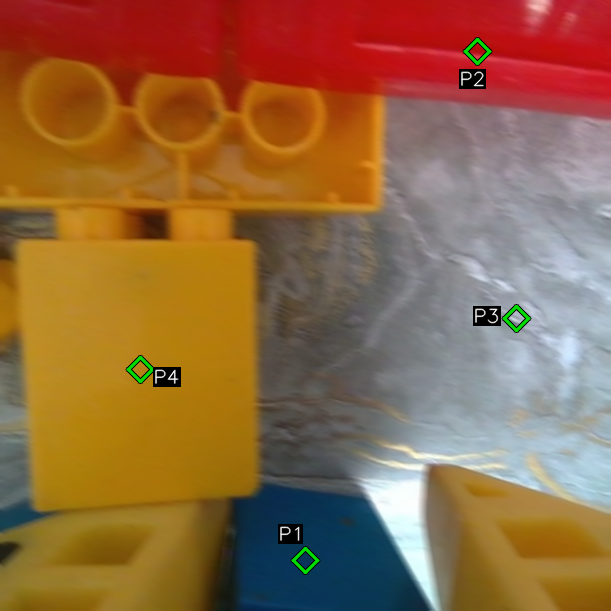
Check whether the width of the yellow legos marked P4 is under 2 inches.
yes

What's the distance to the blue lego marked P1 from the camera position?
3.1 inches

